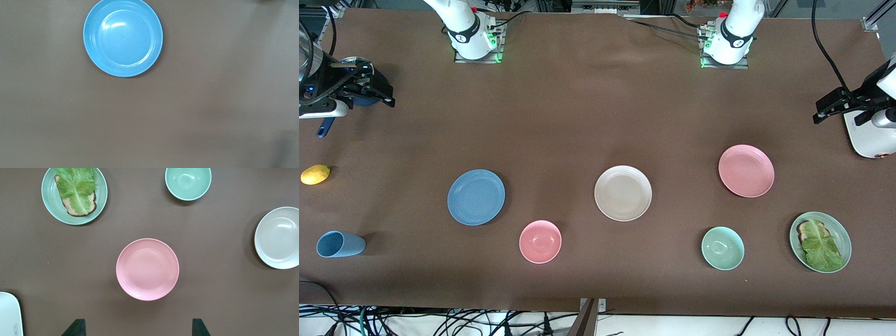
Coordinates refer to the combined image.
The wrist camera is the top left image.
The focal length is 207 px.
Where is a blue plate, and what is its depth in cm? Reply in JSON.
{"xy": [123, 35], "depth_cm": 53.2}
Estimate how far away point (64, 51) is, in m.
0.54
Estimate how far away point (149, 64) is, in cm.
53.9
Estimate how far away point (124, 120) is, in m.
0.58
